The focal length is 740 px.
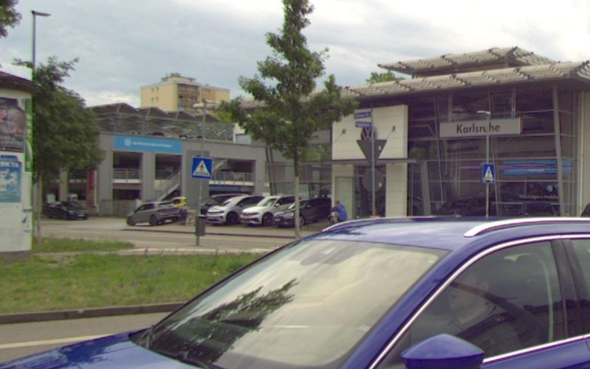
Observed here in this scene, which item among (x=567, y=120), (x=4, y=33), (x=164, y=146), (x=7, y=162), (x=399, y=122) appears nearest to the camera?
(x=7, y=162)

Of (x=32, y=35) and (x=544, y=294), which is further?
(x=32, y=35)

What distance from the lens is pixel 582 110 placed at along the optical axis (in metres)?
35.1

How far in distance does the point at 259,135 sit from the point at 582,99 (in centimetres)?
2376

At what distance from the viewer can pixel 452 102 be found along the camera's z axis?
4280cm

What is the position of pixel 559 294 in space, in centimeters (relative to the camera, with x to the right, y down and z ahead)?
(152, 61, 405)

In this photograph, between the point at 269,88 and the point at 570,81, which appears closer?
the point at 269,88

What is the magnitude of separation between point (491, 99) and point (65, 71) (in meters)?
20.2

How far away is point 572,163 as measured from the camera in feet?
116

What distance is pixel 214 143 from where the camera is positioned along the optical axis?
3081 inches

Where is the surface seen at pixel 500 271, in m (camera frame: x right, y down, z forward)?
(0.88, 0.36, 3.07)

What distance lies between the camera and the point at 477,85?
3537cm

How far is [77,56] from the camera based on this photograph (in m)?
26.1

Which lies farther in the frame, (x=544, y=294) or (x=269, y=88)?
(x=269, y=88)

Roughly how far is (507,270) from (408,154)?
119 ft

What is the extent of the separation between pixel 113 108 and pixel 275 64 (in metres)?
60.7

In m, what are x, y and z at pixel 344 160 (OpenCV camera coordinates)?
(2.75, -1.20, 39.51)

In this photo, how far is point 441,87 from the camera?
3694 cm

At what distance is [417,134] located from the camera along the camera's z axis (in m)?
40.3

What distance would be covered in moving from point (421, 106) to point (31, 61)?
1978 cm

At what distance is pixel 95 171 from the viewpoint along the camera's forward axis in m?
69.9

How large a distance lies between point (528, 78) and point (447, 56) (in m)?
12.6

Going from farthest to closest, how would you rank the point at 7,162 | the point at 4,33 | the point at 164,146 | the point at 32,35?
the point at 164,146
the point at 32,35
the point at 4,33
the point at 7,162
